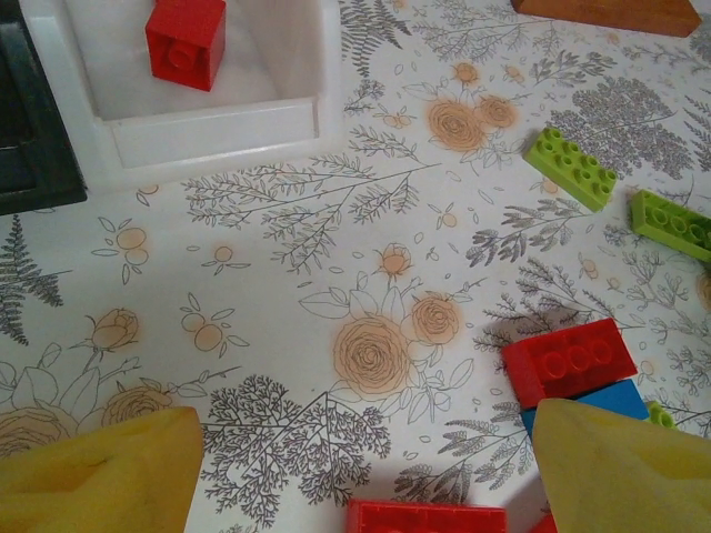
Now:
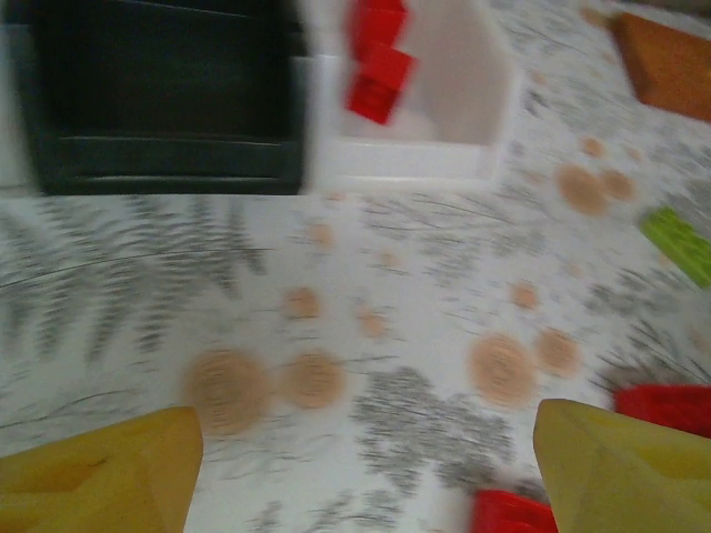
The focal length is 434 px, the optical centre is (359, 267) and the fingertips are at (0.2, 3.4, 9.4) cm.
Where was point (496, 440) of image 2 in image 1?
[369, 434]
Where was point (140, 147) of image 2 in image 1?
out of view
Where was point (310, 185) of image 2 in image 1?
[97, 187]
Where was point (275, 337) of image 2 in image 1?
[84, 377]
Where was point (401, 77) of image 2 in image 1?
[214, 27]
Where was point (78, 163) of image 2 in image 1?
out of view
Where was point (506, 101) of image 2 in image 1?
[321, 40]
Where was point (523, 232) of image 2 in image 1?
[389, 187]
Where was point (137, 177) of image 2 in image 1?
out of view
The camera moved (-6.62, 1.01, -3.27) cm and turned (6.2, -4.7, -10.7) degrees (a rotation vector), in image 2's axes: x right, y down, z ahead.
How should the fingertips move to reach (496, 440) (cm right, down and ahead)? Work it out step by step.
Same point in image 1: (369, 434)
Lens distortion: small
Corrected for the turn = (369, 434) rotated by (-6.2, 4.7, 10.7) degrees = (369, 493)
Shift in x = 369 - 496 = -127 px
Pixels from centre = 369 - 359 = 10 px
Depth = (focal length * move right - pixels from centre * move ahead) / shift = (434 * (-6.62) - 10 * (-3.27)) / (-127) = (-2873.08 - (-32.7)) / (-127) = -2840.38 / (-127) = 22.4 cm
Right of the camera = (x - centre x) * depth / focal length = (496 - 359) * 22.4 / 434 = 7.1 cm
Down from the camera = (y - centre y) * depth / focal length = (440 - 267) * 22.4 / 434 = 8.9 cm
Offset = (right, down, depth) - fingertips = (7.1, 8.9, 22.4) - (0.2, 3.4, 9.4) = (6.9, 5.5, 13.0) cm
Would the fingertips close on that exact spot? no
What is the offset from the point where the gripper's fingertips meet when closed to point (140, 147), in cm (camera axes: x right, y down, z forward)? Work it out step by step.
Same point in image 1: out of view, so can't triangulate
Estimated depth ≈ 19.1 cm
Right of the camera = (x - centre x) * depth / focal length = (140 - 359) * 19.1 / 434 = -9.6 cm
Down from the camera = (y - centre y) * depth / focal length = (147 - 267) * 19.1 / 434 = -5.3 cm
Offset = (right, down, depth) - fingertips = (-9.6, -5.3, 19.1) - (0.2, 3.4, 9.4) = (-9.8, -8.7, 9.7) cm
Would the fingertips close on that exact spot? no
